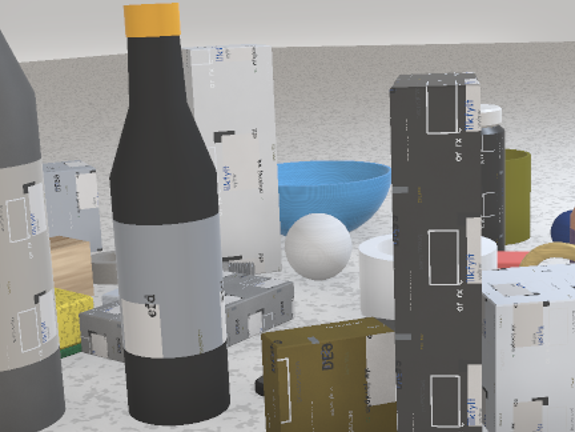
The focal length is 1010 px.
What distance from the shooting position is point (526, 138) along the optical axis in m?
1.68

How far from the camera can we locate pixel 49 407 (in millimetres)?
572

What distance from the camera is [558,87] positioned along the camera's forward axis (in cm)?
260.4

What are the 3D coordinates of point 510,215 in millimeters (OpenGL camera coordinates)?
(208, 1, -946)

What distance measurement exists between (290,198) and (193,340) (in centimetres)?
41.6

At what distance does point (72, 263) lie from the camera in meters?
0.82

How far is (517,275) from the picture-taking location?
565mm

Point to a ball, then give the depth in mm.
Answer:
[318, 247], 826 mm

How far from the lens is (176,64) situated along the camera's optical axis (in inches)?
21.53

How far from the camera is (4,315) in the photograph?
543mm

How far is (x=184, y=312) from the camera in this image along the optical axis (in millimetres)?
554

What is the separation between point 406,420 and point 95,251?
527 millimetres

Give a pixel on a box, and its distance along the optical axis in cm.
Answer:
[330, 386], 51.3 cm

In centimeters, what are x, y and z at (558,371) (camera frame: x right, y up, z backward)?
(14.0, -8.0, -52.1)
